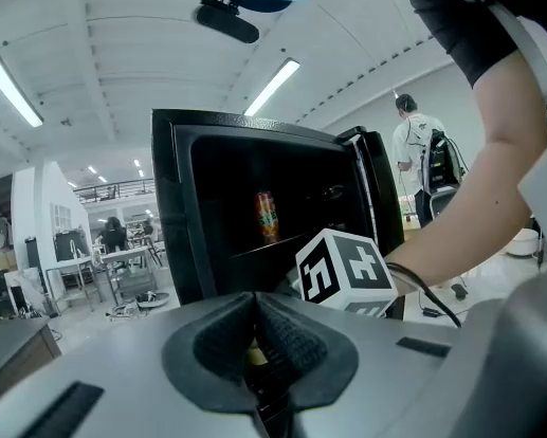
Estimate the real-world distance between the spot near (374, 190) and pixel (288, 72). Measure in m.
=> ~2.313 m
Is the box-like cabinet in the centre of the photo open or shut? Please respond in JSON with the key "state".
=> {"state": "open"}
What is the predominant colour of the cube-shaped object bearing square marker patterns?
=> The cube is predominantly white.
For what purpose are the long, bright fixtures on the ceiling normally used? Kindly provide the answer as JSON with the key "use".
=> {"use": "lighting the room"}
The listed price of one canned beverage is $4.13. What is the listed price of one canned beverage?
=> $4.13 per can
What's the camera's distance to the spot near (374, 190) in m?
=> ~0.370 m
